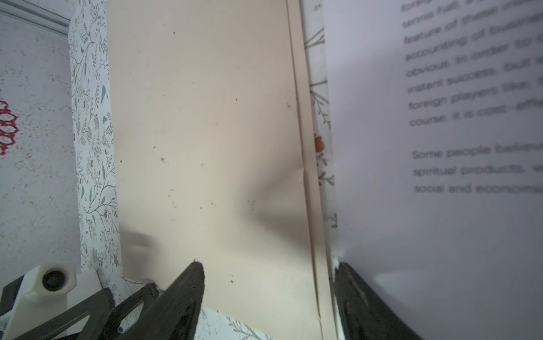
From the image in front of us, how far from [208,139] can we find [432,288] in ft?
0.467

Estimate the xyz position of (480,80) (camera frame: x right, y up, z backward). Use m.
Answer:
(0.075, 0.028, -0.067)

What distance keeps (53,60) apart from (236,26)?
64.0 cm

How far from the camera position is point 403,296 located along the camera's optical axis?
0.268ft

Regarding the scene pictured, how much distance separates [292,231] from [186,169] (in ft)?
0.317

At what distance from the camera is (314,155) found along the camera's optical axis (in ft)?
0.337

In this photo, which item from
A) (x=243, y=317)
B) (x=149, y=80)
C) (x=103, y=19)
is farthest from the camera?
(x=103, y=19)

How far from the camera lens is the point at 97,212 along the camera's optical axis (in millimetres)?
345

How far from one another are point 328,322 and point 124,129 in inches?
9.97

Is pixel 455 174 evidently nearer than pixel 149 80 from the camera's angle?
Yes

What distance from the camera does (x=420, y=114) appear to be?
77 millimetres

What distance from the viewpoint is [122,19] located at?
0.211 m

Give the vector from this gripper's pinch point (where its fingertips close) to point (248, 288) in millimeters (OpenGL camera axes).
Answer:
(-14, -31, -39)

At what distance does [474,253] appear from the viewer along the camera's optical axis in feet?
0.227

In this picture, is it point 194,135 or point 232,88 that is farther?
point 194,135

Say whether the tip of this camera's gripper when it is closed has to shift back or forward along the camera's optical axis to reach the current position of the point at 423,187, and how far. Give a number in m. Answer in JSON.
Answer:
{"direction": "back", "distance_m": 0.017}

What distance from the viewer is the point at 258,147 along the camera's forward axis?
11.9 centimetres

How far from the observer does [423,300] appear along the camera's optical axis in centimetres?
7.8

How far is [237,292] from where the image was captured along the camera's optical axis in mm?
139

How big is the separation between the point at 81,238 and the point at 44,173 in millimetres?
175

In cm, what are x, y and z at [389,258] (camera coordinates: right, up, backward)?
(5.4, -3.9, -8.4)

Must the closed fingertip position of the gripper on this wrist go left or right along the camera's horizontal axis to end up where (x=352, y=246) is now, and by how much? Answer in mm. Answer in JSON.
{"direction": "right", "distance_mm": 42}

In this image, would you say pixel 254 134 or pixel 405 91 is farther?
pixel 254 134

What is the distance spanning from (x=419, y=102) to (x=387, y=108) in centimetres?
1.1

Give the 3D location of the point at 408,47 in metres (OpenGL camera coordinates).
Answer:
(0.057, 0.045, -0.078)

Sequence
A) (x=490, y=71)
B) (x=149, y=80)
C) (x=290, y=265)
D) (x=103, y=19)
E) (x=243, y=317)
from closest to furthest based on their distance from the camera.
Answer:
(x=490, y=71)
(x=290, y=265)
(x=243, y=317)
(x=149, y=80)
(x=103, y=19)

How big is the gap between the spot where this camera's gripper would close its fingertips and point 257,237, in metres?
0.032
